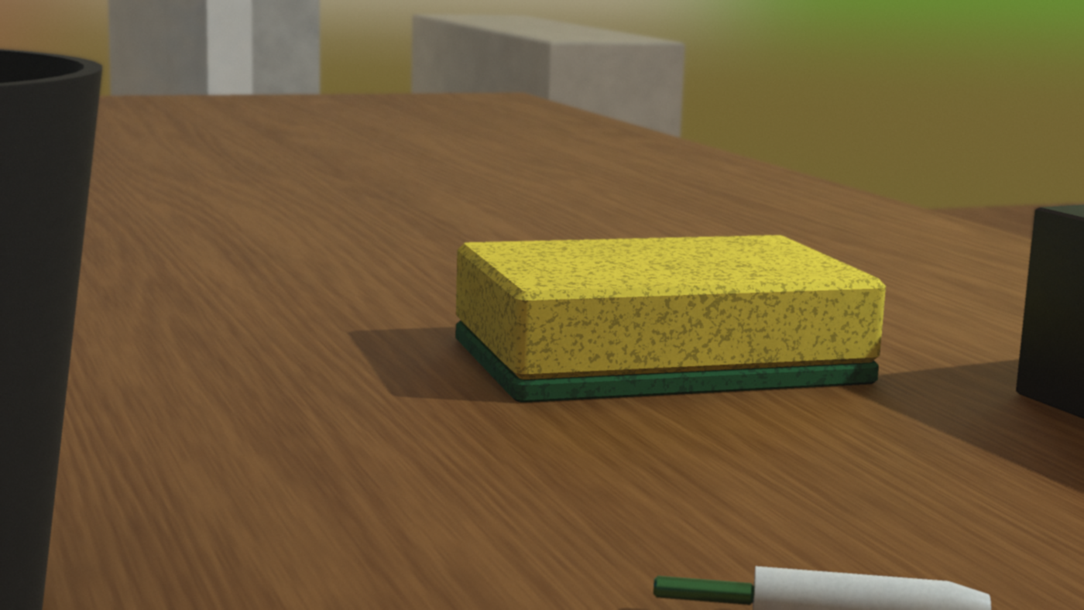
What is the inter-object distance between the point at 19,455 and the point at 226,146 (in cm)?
62.0

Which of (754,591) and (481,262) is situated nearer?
(754,591)

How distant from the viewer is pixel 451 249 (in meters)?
0.612

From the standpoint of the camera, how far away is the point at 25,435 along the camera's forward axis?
0.261 m

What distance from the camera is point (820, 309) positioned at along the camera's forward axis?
436 millimetres

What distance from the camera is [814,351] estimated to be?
0.439 meters

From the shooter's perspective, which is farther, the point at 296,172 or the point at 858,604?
the point at 296,172

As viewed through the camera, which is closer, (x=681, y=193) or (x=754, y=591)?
(x=754, y=591)

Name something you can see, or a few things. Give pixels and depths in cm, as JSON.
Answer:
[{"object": "sponge", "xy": [665, 316], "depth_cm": 42.4}]

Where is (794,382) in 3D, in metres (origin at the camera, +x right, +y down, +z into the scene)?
(0.069, 0.021, 0.439)

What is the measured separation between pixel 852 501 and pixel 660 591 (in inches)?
3.15

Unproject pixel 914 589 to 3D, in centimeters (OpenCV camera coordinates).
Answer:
(6.5, 5.0, 28.3)

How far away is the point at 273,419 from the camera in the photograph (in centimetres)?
39.8

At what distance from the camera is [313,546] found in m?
0.318

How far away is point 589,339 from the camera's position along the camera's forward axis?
1.375 feet

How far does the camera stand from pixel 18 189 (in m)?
0.244

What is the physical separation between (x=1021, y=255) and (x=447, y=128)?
16.80 inches

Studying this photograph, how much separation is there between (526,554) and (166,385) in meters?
0.145
